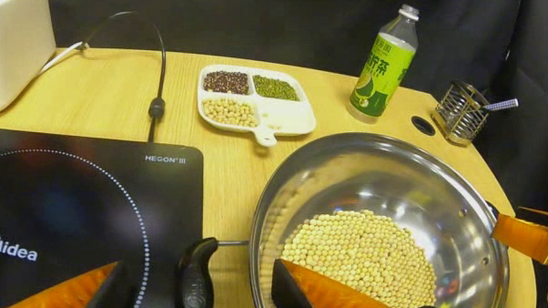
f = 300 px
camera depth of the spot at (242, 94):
15 in
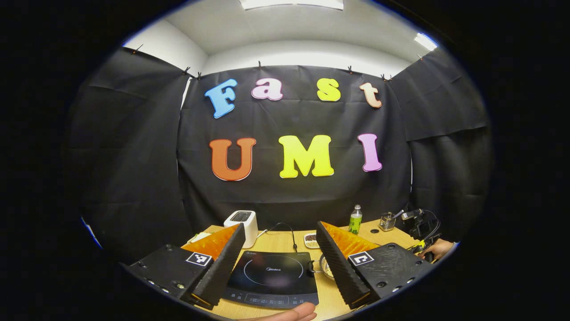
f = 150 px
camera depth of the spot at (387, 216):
23 in
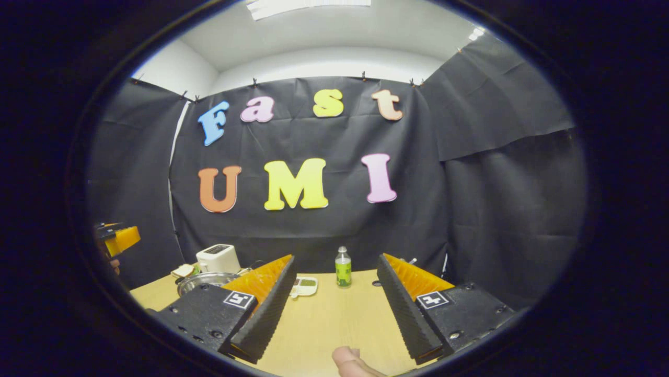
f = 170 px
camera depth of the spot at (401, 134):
36 in
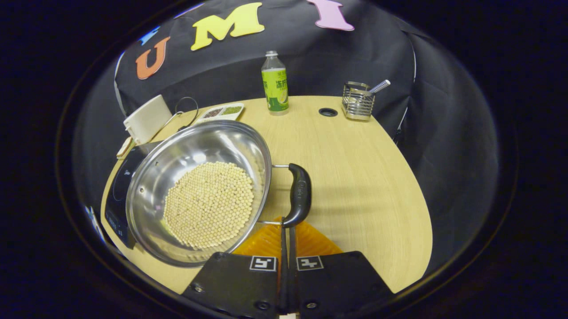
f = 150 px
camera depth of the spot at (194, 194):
8 in
